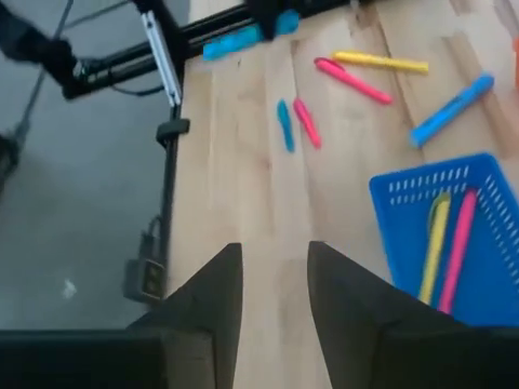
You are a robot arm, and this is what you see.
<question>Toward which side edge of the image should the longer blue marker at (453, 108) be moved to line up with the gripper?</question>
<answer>left</answer>
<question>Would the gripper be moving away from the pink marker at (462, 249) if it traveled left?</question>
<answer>yep</answer>
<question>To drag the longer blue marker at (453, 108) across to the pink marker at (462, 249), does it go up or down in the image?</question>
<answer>down</answer>
